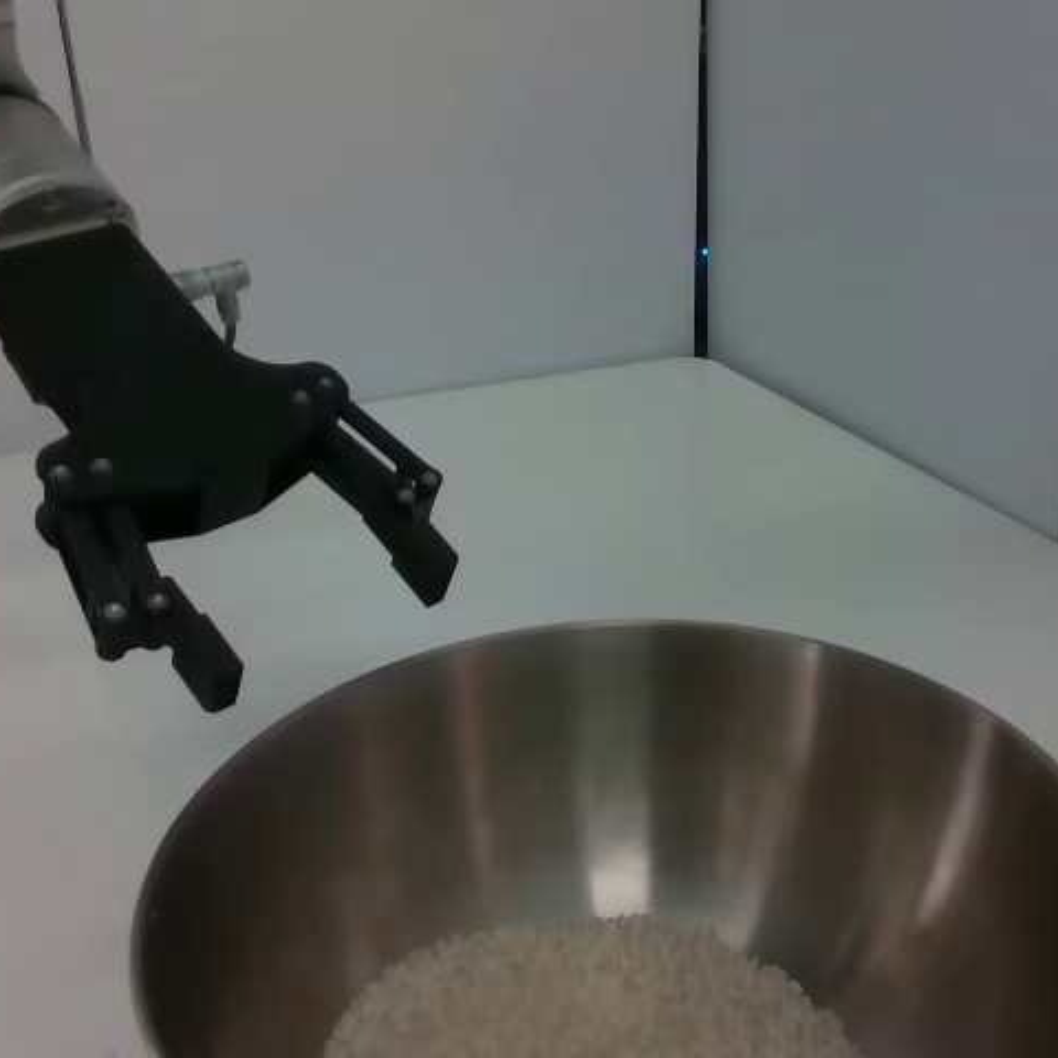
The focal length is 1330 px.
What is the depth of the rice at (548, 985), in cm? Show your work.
Real size ≈ 12.1 cm
Edges: (371, 985), (799, 985)
Size in the image = 799 - 371 = 428 px
Depth = focal length × real size / size in the image = 1330 × 12.1 / 428 = 37.6 cm
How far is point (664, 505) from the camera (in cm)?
72.5
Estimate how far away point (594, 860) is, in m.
0.408
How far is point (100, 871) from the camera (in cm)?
44.4
